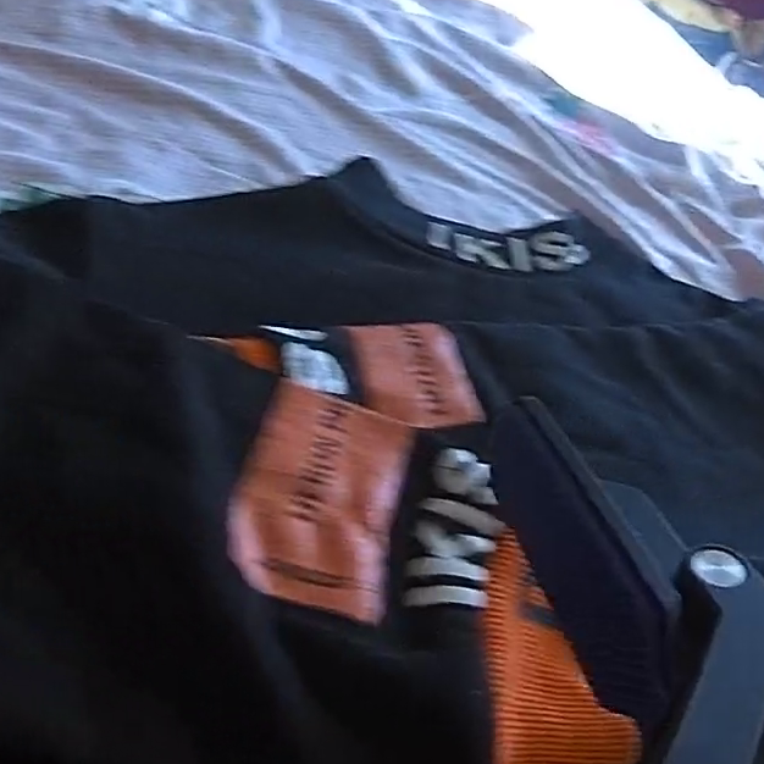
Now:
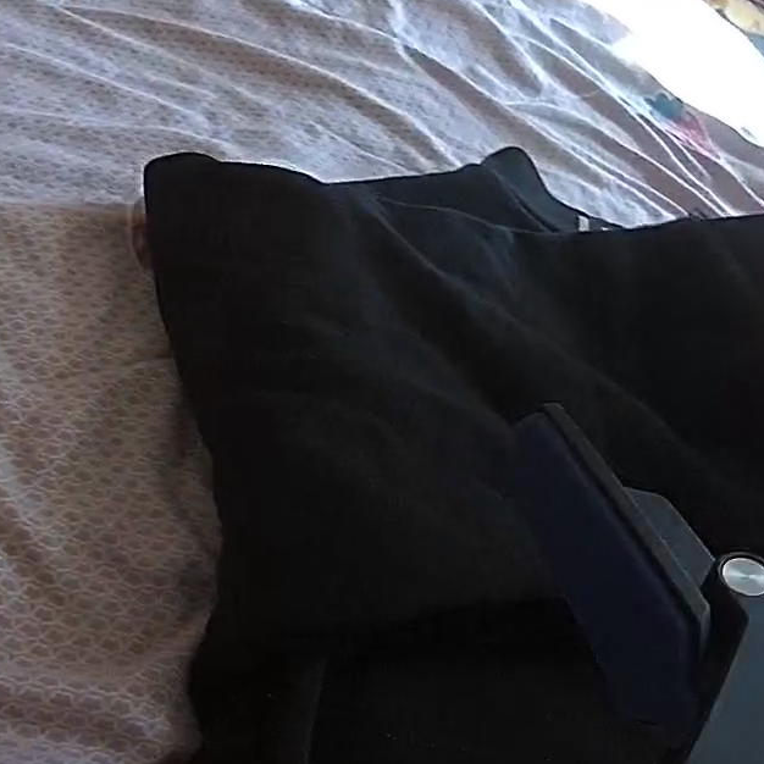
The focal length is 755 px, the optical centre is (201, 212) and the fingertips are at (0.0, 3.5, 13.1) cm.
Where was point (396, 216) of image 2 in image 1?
[232, 231]
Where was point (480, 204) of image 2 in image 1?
[313, 215]
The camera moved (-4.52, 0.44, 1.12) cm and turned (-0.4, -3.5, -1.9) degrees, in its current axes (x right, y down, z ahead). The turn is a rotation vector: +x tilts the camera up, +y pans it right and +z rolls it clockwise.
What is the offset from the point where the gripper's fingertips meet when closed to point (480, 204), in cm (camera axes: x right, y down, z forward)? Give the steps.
Same point in image 1: (313, 215)
Lens distortion: too large to triangulate
Depth by eye ≈ 27.8 cm
Right of the camera ≈ 10.8 cm
Down from the camera ≈ -0.3 cm
Offset = (right, down, depth) − fingertips = (10.8, -0.3, 27.8) − (0.0, 3.5, 13.1) = (10.8, -3.8, 14.7) cm
Between the fingers? no
